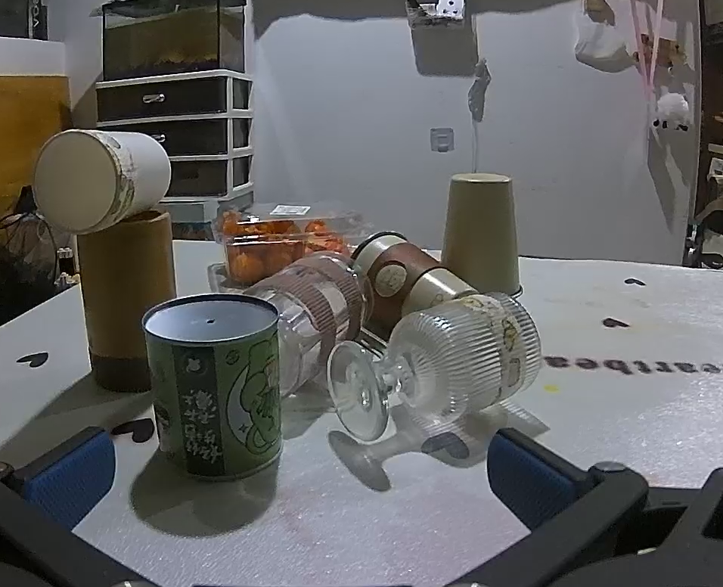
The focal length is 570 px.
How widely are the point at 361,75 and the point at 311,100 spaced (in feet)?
0.444

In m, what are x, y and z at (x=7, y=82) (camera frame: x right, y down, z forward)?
(-0.846, -0.524, 1.103)

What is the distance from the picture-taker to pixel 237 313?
292mm

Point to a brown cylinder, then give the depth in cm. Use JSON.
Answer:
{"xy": [128, 300], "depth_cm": 35.2}

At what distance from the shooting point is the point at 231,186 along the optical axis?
3.915 feet

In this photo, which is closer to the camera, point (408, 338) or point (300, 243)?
point (408, 338)

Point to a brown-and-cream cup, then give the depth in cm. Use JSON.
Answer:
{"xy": [408, 278], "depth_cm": 44.3}

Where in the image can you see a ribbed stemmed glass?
[443, 366]

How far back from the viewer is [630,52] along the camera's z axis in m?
1.141

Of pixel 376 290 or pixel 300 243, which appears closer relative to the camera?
pixel 376 290

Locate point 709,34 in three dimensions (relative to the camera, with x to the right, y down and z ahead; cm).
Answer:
(221.5, -158.9, 274.3)

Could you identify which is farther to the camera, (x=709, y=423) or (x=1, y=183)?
(x=1, y=183)

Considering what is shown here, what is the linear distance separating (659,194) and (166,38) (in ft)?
4.017

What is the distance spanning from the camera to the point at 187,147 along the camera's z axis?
114.9 centimetres

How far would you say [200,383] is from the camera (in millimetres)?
262

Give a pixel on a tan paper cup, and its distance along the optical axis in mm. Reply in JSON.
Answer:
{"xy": [480, 233], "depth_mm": 474}

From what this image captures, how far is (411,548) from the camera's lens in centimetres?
23.8

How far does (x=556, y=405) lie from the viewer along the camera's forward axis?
36.5 cm

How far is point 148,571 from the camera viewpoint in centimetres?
21.1

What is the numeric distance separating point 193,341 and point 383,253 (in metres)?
0.236

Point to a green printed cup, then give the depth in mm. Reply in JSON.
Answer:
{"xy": [216, 389], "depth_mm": 264}

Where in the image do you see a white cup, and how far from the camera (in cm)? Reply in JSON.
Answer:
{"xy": [97, 187], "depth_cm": 29.4}

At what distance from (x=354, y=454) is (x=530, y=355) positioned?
0.407 feet
